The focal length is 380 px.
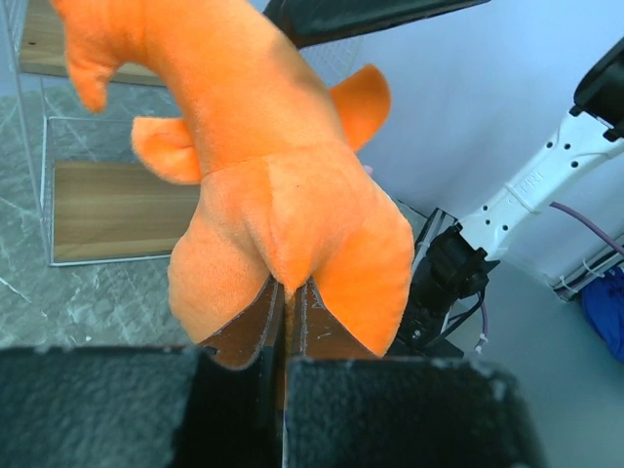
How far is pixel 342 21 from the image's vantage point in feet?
0.42

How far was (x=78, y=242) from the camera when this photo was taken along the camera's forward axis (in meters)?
0.47

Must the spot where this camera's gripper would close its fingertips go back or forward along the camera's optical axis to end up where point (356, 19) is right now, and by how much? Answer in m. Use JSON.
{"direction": "back", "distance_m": 0.020}

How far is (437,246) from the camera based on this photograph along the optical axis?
20.74 inches

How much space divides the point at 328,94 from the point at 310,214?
0.07 metres

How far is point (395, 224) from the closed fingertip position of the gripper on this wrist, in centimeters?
5.2

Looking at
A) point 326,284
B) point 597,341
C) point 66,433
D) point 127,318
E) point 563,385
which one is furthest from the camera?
point 597,341

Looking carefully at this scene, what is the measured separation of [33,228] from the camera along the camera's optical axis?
0.48 m

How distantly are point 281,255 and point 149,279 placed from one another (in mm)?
406

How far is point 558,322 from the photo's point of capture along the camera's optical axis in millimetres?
703

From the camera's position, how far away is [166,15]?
0.15 meters

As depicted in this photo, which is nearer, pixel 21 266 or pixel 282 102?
pixel 282 102

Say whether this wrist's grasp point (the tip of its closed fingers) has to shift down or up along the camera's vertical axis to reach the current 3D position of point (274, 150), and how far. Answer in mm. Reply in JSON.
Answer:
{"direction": "up", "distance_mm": 51}

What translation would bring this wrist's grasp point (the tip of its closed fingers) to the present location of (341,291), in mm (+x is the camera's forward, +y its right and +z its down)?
(5, 18, 4)

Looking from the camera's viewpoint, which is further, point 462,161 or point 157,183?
point 462,161

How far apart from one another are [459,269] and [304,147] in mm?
406

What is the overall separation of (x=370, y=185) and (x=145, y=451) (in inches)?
5.88

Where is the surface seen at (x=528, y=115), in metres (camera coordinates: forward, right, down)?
(0.667, 0.385, -0.213)

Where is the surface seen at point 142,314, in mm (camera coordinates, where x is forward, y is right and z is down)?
(446, -197, 92)

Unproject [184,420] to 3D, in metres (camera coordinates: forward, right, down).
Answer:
(0.036, -0.012, 0.017)

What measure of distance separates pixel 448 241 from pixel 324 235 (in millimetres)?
416

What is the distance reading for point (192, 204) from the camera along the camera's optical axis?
58.2cm

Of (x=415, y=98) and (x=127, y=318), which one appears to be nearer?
(x=127, y=318)

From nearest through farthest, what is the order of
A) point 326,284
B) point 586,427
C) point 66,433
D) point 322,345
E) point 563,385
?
point 66,433 → point 322,345 → point 326,284 → point 586,427 → point 563,385

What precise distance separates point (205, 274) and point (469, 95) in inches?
27.28

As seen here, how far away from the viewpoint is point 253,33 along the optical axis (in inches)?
5.95

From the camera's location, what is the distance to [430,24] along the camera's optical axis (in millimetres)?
664
